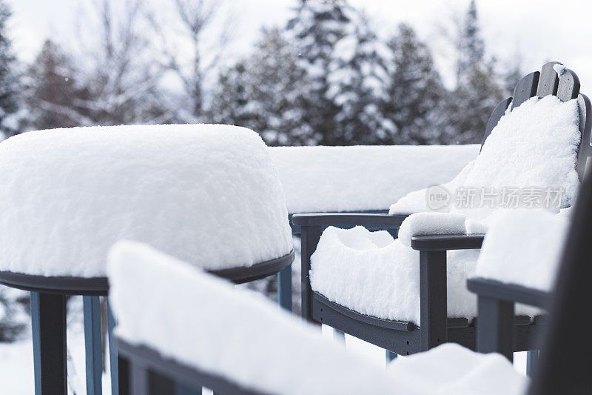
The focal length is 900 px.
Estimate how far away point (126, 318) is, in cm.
149.3
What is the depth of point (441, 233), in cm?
230.0
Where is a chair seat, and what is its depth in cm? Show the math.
Pixel: (385, 276)
Edges: (312, 260), (539, 311)
Size in the image = √((539 − 312)² + (311 − 260)²) = 233 px
True size ≈ 65.5 cm
Distance = focal length × true size / size in the image = 900 × 65.5 / 233 = 253.0 cm
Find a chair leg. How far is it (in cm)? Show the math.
Pixel: (433, 299)
Edges: (433, 251), (433, 347)
Size in the image = 347 − 251 = 96 px
True size ≈ 24.2 cm
Distance = focal length × true size / size in the image = 900 × 24.2 / 96 = 226.9 cm
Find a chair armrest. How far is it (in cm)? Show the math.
Pixel: (349, 218)
Edges: (291, 218), (410, 214)
Size in the image = √((410 − 291)² + (218 − 214)²) = 119 px
True size ≈ 38.1 cm
Distance = focal length × true size / size in the image = 900 × 38.1 / 119 = 288.2 cm
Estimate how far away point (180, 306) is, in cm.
145.0
